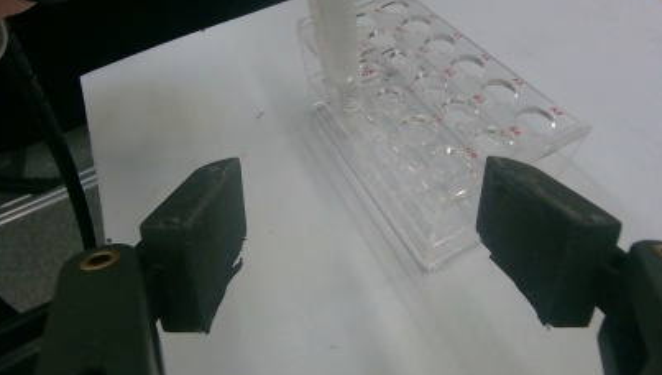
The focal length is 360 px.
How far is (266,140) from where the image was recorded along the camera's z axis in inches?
10.60

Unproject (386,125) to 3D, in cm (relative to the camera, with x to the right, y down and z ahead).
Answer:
(2.7, -3.0, 17.1)

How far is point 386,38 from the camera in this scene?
0.688 feet

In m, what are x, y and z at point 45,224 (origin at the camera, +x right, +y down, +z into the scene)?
(-0.889, 0.115, 1.118)

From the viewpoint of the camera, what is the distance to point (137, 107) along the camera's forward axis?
12.12 inches

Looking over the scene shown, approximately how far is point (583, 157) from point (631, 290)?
20.3 cm

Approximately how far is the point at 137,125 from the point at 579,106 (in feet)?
1.121

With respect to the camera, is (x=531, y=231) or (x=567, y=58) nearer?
(x=531, y=231)

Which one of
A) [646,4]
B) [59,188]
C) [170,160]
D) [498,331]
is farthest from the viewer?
[59,188]

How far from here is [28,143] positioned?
1.229m

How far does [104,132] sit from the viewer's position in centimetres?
29.4

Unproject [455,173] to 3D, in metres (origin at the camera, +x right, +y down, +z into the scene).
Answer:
(0.053, -0.006, 0.149)

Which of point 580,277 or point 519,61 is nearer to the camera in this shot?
point 580,277

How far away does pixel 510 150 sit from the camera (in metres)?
0.152

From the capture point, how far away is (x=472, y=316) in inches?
7.19

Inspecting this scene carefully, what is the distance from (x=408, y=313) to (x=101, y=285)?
157 millimetres

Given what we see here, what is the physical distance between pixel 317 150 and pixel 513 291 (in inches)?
5.97

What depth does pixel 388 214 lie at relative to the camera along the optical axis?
22.3cm

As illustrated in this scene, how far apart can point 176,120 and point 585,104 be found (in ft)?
1.029

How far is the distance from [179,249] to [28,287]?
126.0 centimetres

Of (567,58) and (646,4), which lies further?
(646,4)

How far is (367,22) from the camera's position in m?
0.220

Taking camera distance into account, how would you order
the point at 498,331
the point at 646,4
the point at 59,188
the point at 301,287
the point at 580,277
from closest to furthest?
the point at 580,277, the point at 498,331, the point at 301,287, the point at 646,4, the point at 59,188
